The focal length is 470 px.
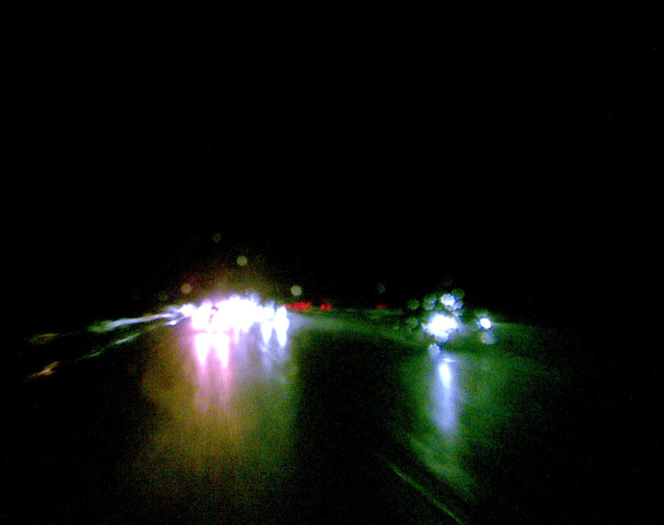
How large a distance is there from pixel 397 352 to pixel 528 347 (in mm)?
4148

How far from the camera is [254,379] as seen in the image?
32.5ft

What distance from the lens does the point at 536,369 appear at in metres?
11.7

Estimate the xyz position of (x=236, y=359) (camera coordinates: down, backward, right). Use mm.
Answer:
(2835, -13627, -2751)

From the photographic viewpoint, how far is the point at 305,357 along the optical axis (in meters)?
13.9

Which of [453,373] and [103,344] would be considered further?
[103,344]

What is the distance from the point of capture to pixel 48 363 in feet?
39.2

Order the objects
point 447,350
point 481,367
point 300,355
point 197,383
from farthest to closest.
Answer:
point 447,350, point 300,355, point 481,367, point 197,383

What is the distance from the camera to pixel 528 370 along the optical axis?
37.6 feet

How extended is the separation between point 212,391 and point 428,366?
565 cm

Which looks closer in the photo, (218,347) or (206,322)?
(218,347)

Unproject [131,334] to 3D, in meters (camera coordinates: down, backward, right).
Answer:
(3.96, -24.93, -11.21)

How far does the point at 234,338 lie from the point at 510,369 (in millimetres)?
12587

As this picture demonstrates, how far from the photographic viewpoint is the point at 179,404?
7.38 meters

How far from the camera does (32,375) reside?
10682 mm

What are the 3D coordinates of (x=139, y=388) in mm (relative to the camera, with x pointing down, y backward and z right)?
(2534, -8856, -3819)

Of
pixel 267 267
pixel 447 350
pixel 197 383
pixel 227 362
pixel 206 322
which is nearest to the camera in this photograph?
pixel 267 267

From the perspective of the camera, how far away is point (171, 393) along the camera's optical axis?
829 cm

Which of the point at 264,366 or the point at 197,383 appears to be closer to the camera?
the point at 197,383

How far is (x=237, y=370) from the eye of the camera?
37.0ft

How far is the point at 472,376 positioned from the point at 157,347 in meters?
11.8

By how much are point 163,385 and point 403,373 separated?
211 inches

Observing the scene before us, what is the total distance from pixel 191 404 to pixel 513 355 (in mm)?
9846
